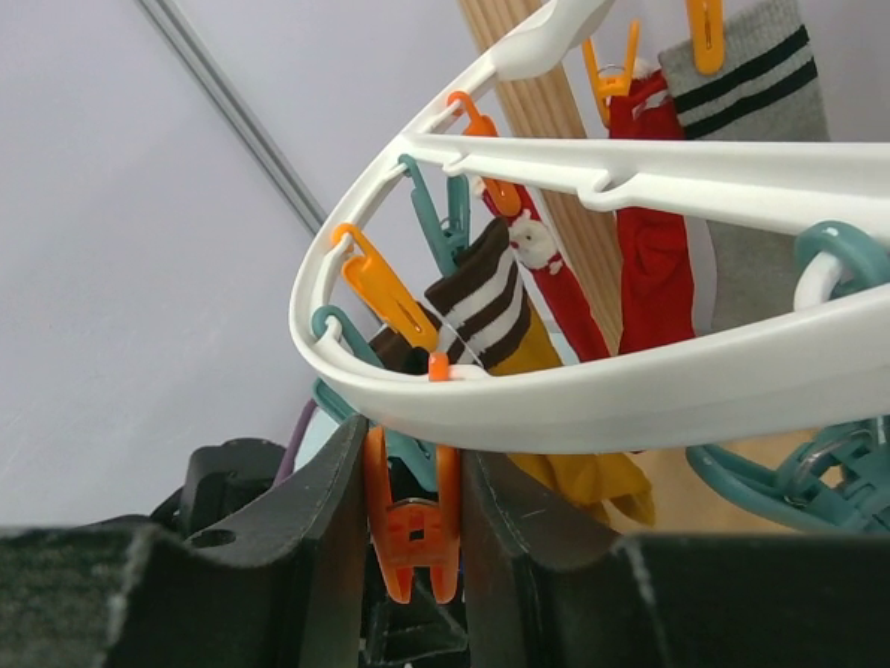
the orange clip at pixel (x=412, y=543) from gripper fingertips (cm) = 2.9
